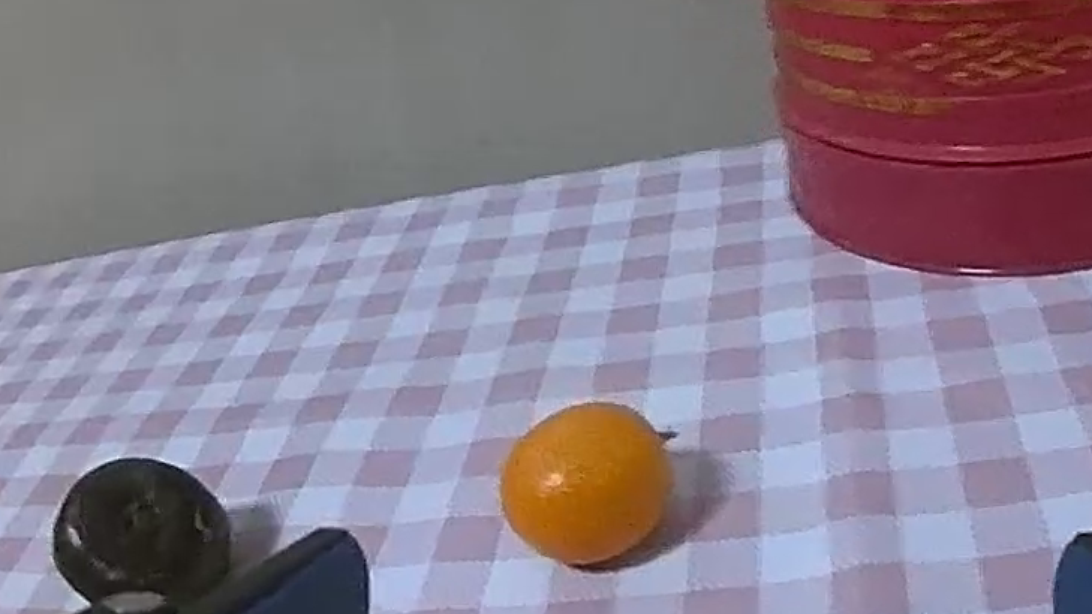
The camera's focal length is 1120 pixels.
If a sheet were pulled sideways across the picture so it covered the small orange fruit @ column 587, row 481 before the dark round fruit @ column 138, row 521, which side would it come from, left or right?
=> right
In the camera image, which one lacks the other on its right side: the dark round fruit @ column 138, row 521 or the small orange fruit @ column 587, row 481?
=> the small orange fruit
